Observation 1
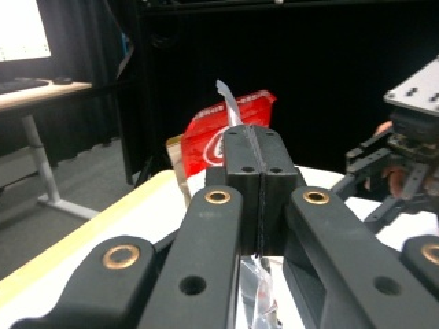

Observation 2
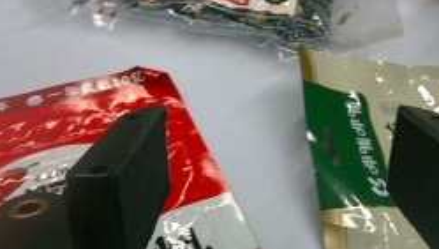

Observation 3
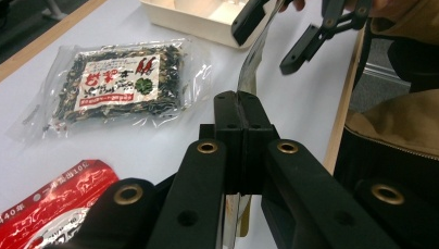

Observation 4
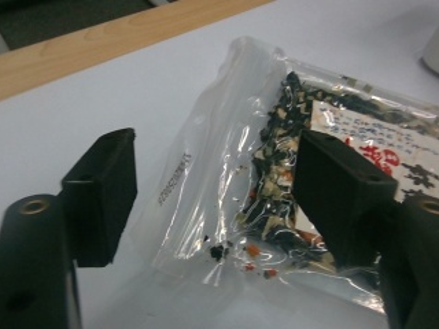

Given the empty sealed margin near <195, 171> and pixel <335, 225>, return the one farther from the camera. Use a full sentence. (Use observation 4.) Of the pair the empty sealed margin near <195, 171> and pixel <335, 225>, the one farther out is the empty sealed margin near <195, 171>.
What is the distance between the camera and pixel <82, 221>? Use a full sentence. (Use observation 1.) From the lens, pixel <82, 221> is about 5.5 ft away.
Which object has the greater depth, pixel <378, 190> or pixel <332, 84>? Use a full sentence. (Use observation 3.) Depth comparison of pixel <378, 190> and pixel <332, 84>: the farther is pixel <332, 84>.
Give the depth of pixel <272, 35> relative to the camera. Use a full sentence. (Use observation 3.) Seen from the camera, pixel <272, 35> lies at a depth of 1.4 ft.
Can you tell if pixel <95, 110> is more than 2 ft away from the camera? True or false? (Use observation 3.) false
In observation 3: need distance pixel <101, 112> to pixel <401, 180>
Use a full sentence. The direct distance between pixel <101, 112> and pixel <401, 180> works out to 1.2 ft.
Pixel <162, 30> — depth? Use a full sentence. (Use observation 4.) Seen from the camera, pixel <162, 30> lies at a depth of 0.9 ft.
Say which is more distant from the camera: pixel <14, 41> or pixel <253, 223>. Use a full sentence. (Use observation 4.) Comparing how far pixel <14, 41> and pixel <253, 223> are from the camera, the farther is pixel <14, 41>.
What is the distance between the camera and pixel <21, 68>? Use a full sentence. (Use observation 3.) In camera coordinates, pixel <21, 68> has a depth of 1.3 ft.
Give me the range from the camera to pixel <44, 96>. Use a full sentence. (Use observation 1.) The distance from the camera to pixel <44, 96> is 3.6 ft.
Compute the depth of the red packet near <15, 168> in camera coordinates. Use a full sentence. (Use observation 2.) The red packet near <15, 168> sits 0.7 ft from the camera.
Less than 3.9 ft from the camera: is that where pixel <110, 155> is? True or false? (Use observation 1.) false
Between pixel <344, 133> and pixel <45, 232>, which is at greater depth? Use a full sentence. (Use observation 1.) Ranking pixel <344, 133> and pixel <45, 232> by depth, the farther comes out as pixel <45, 232>.
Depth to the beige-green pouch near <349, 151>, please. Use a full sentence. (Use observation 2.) In camera coordinates, the beige-green pouch near <349, 151> has a depth of 0.7 ft.
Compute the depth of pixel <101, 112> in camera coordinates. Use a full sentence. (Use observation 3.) From the lens, pixel <101, 112> is about 1.0 ft away.
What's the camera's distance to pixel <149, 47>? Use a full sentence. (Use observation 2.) The depth of pixel <149, 47> is 0.9 ft.
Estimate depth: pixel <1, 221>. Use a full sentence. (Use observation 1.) The distance from the camera to pixel <1, 221> is 5.7 ft.
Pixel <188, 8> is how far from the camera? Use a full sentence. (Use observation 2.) The z-distance from the camera to pixel <188, 8> is 0.9 ft.
